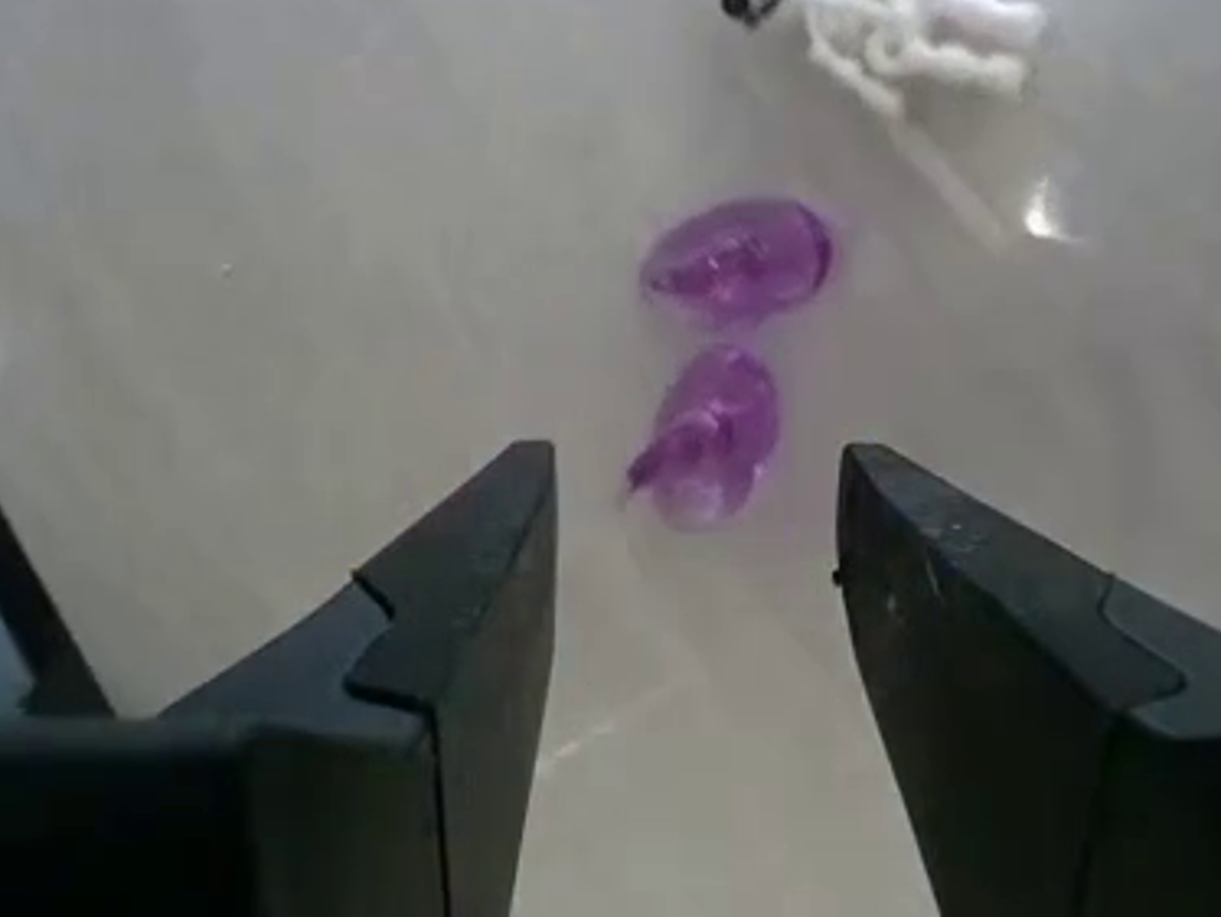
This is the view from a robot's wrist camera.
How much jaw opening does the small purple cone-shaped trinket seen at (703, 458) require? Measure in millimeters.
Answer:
Around 14 millimeters, I'd say.
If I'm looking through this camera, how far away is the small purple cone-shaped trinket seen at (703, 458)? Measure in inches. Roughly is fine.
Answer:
That's 5 inches.
